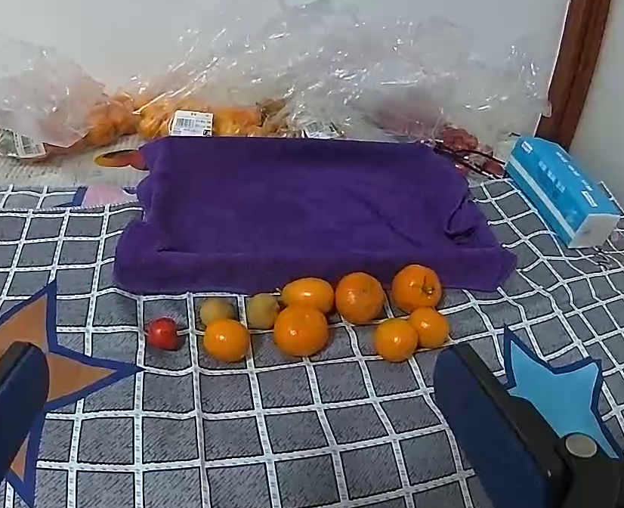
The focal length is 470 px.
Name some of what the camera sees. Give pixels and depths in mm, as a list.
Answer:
- purple towel-lined tray [304,204]: 497 mm
- blue tissue pack [564,200]: 501 mm
- small red fruit [164,334]: 326 mm

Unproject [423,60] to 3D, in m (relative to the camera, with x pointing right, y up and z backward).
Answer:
(0.130, 0.211, -0.477)

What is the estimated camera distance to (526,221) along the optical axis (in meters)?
0.523

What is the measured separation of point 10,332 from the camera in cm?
30.4

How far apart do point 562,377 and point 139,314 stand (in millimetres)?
367

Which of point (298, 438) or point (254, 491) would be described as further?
point (298, 438)

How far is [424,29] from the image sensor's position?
1.455 ft

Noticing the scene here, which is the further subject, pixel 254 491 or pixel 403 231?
pixel 403 231

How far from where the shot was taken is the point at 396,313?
1.331ft

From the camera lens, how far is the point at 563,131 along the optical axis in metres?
0.763

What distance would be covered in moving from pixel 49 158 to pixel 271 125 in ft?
0.942

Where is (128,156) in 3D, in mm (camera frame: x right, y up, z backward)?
(-223, 118, -527)

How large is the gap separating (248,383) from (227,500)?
3.60 inches

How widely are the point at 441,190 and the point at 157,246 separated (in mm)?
325

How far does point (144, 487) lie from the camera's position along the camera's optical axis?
9.70 inches

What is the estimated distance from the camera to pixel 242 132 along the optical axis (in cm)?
55.3

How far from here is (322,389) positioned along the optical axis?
33.0cm

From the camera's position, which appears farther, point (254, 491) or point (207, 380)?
point (207, 380)
